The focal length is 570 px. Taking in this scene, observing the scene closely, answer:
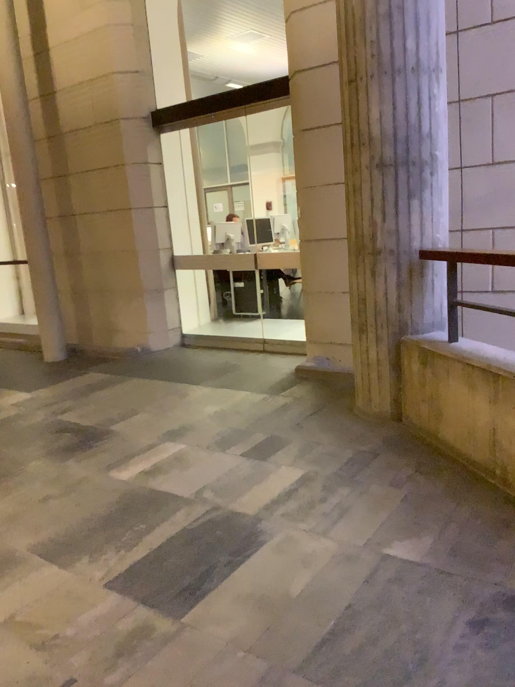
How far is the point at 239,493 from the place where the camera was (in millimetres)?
2494

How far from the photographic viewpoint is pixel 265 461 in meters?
2.81

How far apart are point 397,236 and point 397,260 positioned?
12 centimetres

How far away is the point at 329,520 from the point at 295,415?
4.06 feet

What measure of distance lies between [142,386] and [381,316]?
81.7 inches

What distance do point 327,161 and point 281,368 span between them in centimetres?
160

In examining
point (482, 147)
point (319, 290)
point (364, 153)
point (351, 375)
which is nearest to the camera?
point (364, 153)

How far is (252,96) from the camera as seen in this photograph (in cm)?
469

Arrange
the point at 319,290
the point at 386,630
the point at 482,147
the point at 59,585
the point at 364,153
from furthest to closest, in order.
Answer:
the point at 319,290 → the point at 482,147 → the point at 364,153 → the point at 59,585 → the point at 386,630

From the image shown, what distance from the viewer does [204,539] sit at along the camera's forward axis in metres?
2.15

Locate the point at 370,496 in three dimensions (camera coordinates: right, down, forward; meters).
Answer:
(0.47, 0.66, 2.35)

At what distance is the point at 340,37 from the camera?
114 inches

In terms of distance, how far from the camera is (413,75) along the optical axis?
2.80m

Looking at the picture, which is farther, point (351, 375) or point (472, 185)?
point (351, 375)

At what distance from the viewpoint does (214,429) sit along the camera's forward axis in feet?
10.8

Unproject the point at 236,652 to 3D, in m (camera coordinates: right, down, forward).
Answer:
(-0.06, 0.87, 1.57)

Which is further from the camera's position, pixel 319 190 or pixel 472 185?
pixel 319 190

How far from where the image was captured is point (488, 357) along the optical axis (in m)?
2.40

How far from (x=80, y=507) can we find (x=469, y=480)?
1.68 meters

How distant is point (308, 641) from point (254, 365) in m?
3.19

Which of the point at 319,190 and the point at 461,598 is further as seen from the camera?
the point at 319,190

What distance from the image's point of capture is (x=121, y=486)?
8.78ft

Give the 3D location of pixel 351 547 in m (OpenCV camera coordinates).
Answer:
(0.33, 0.74, 2.00)
